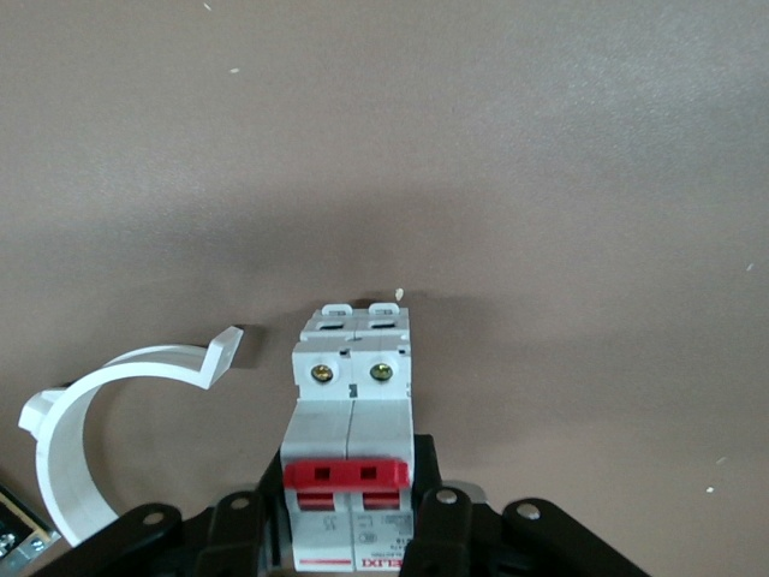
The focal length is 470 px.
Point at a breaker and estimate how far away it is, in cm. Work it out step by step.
Pixel: (349, 441)
Edges: (283, 439), (412, 436)
Apparent span = sqrt((412 - 283)**2 + (439 - 436)**2) = 129 px
Real span ~ 3.6 cm
Distance = focal length * real span / apparent span = 470 * 3.6 / 129 = 13.1 cm
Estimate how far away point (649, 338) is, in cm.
18.4
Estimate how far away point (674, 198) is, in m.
0.170
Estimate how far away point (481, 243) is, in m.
0.180
